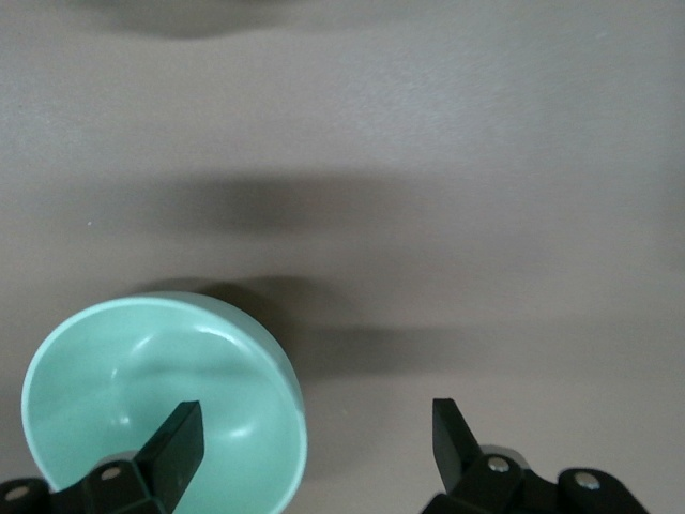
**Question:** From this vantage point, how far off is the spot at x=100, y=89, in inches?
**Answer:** The spot at x=100, y=89 sits about 8.1 inches away.

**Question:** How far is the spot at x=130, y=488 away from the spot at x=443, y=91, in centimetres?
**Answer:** They're about 19.4 centimetres apart.

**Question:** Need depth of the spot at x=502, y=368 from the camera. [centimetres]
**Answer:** It's 23.0 centimetres away.

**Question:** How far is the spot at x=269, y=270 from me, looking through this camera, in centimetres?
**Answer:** Roughly 22.3 centimetres.

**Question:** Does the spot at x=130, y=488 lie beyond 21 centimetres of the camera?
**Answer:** No

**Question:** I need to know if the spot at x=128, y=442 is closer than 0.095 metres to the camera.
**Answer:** No

